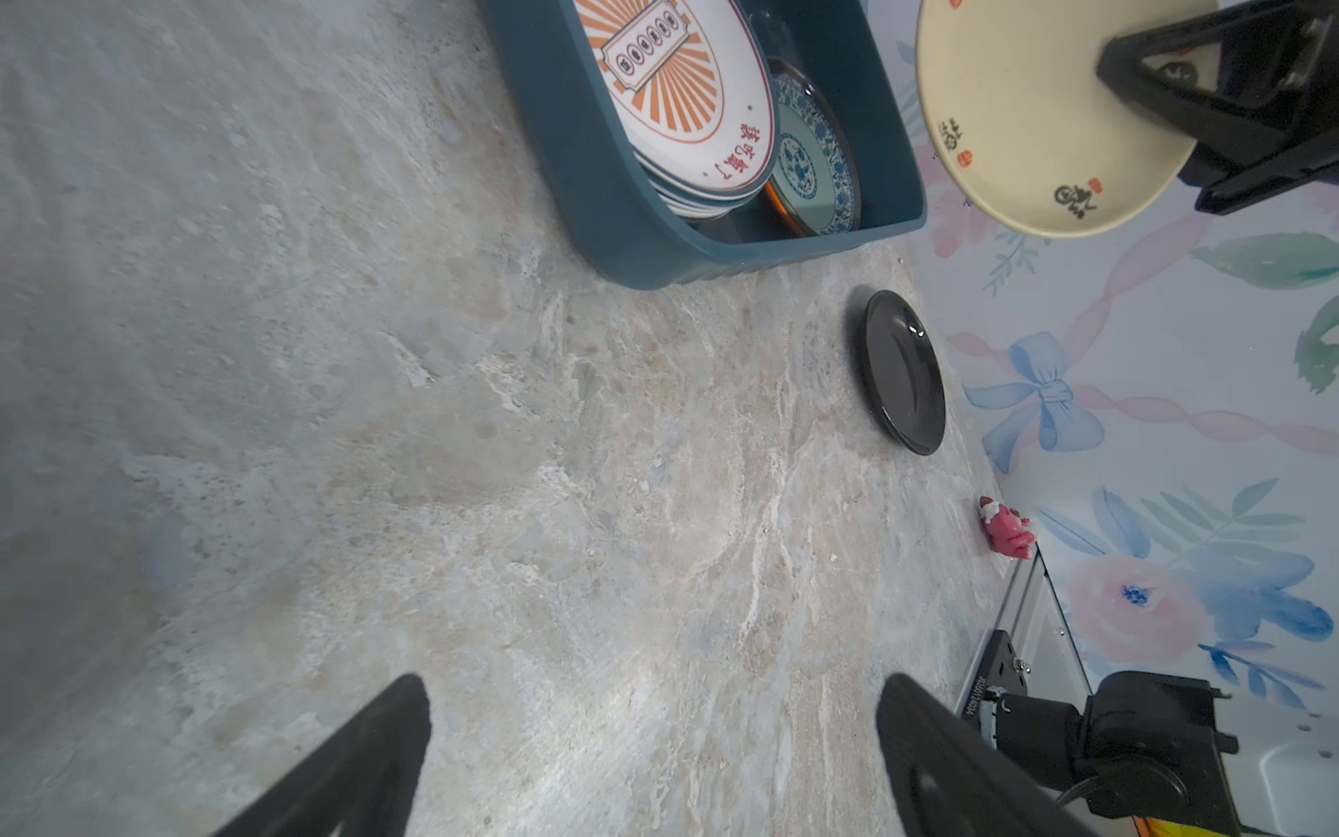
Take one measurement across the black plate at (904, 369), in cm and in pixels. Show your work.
True size ~ 14.8 cm
Edges: (873, 294), (927, 455)
Size in the image = sqrt((927 - 873)**2 + (455 - 294)**2) = 170 px
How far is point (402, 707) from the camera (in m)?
0.080
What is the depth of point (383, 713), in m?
0.077
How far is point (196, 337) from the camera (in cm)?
15.0
